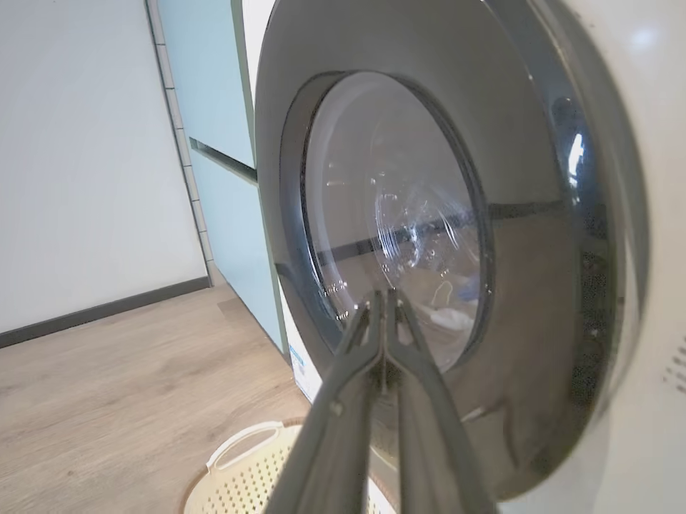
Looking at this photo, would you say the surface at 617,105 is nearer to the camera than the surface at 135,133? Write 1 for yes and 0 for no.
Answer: 1
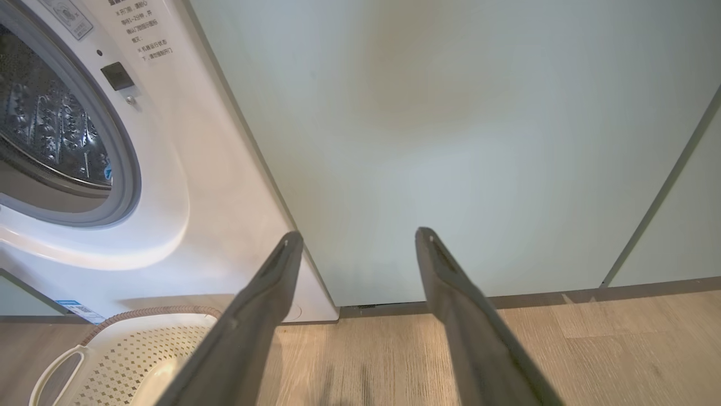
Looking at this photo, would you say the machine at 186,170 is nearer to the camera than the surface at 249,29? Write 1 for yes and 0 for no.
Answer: 0
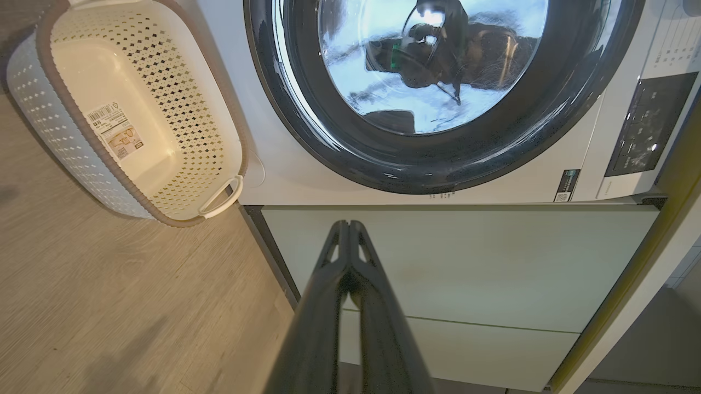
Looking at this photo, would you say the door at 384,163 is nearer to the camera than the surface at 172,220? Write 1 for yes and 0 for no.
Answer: 0
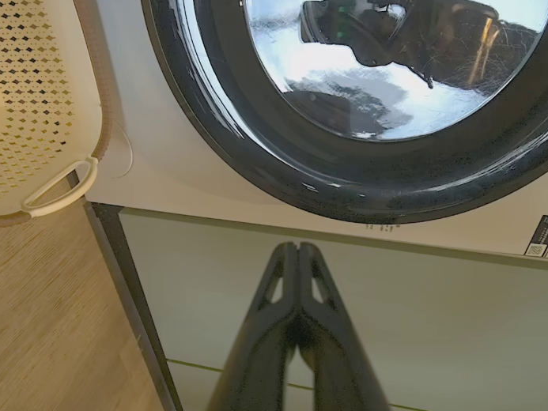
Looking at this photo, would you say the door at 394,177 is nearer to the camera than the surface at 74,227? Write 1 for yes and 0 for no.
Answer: 1
